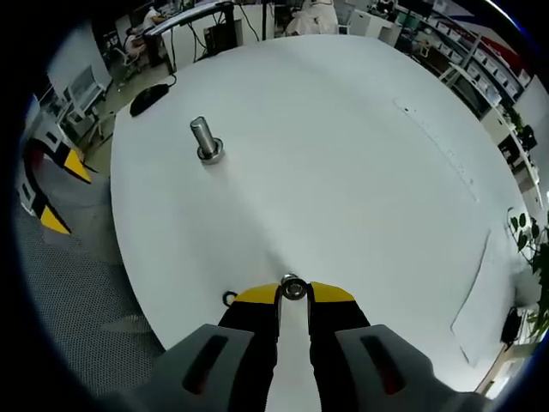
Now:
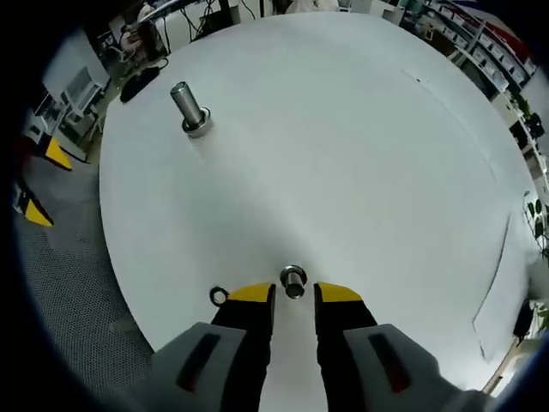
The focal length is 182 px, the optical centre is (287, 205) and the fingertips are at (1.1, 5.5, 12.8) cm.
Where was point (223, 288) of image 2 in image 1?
[233, 291]
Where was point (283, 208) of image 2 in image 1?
[283, 228]
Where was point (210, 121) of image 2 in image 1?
[223, 151]
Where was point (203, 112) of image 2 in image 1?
[216, 143]
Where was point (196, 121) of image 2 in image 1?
[211, 151]
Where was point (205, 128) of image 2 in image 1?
[218, 157]
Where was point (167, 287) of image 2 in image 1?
[180, 291]
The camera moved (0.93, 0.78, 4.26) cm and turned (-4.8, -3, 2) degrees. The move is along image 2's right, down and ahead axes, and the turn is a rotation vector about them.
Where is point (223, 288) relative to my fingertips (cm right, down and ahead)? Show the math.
Same point in image 1: (233, 291)
Lens distortion: large, but it mostly cancels out here
Corrected for the turn = (233, 291) rotated by (4.8, 3, -2) degrees = (248, 274)
Disparity in x = 248 - 223 = 25 px
Pixels from centre = 248 - 287 = -39 px
Depth = (focal length * move right - pixels from centre * move ahead) / disparity = (182 * 0.93 - (-39) * 4.26) / 25 = (169.26 - (-166.14)) / 25 = 335.4 / 25 = 13.4 cm
Right of the camera ~ -5.4 cm
Down from the camera ~ 7.0 cm
From the fingertips = (right, down, depth) - fingertips = (-5.4, 7.0, 13.4) - (1.1, 5.5, 12.8) = (-6.5, 1.5, 0.6) cm
Between the fingers? no
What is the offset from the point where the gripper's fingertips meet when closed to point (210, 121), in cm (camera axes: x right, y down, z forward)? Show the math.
Same point in image 1: (223, 151)
Lens distortion: too large to triangulate
Depth by eye ~ 17.5 cm
Right of the camera ~ -8.6 cm
Down from the camera ~ -9.4 cm
From the fingertips = (right, down, depth) - fingertips = (-8.6, -9.4, 17.5) - (1.1, 5.5, 12.8) = (-9.7, -14.9, 4.7) cm
Between the fingers? no
